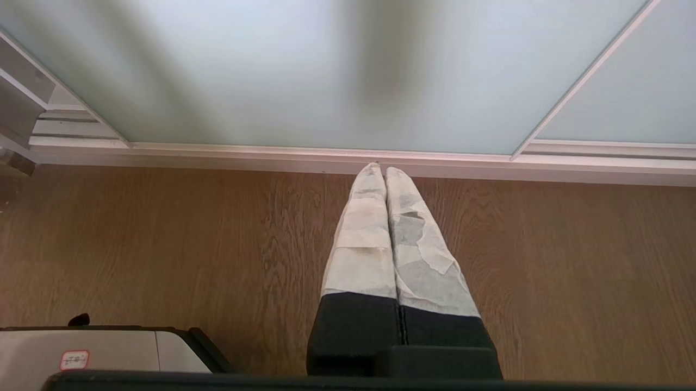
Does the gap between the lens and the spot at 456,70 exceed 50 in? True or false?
false

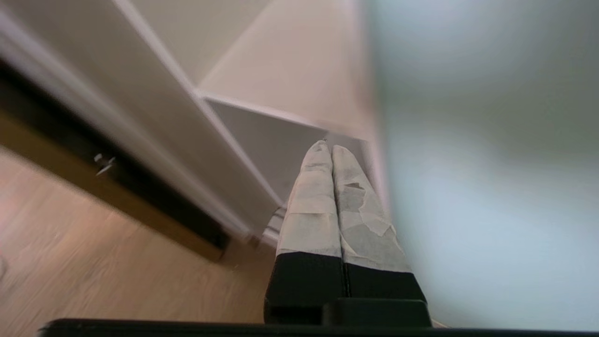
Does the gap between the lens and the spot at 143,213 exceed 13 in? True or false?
true

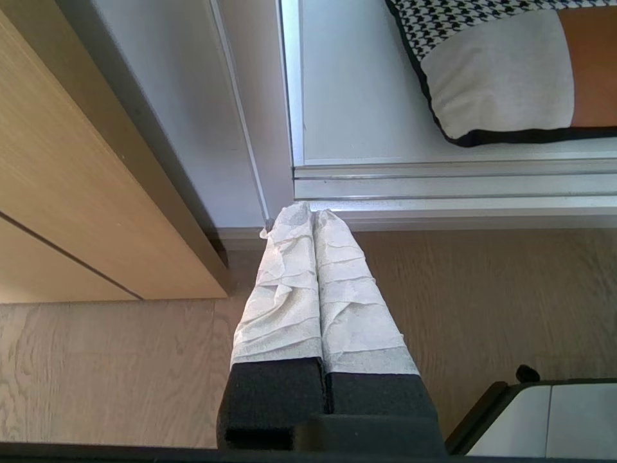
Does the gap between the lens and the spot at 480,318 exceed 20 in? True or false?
true

